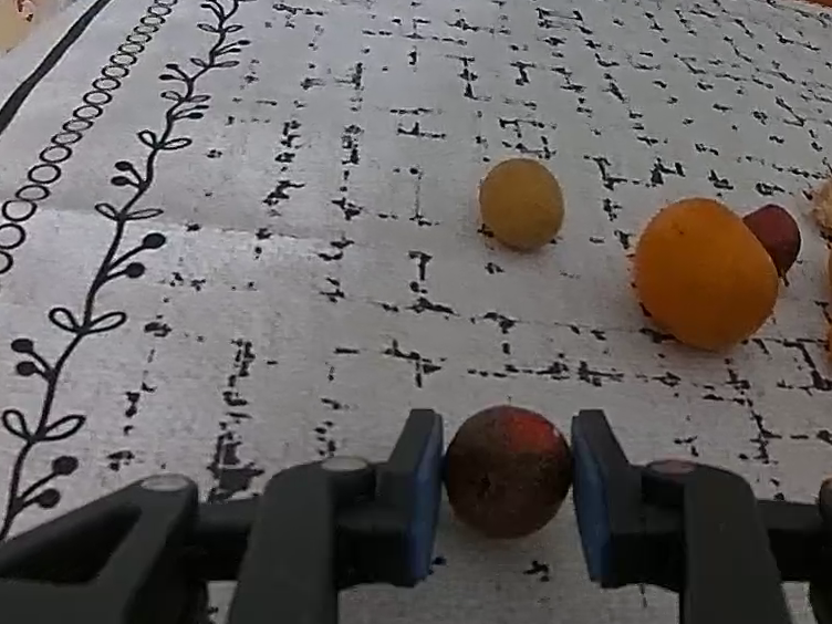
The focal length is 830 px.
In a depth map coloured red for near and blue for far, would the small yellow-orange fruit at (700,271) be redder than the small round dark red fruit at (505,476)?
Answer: no
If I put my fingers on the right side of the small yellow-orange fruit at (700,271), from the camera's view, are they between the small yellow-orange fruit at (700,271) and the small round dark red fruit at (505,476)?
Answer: no
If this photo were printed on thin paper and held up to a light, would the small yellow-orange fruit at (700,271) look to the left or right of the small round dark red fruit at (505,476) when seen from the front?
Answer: right
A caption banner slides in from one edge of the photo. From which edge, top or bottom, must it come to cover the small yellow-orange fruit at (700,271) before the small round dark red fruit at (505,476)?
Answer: top
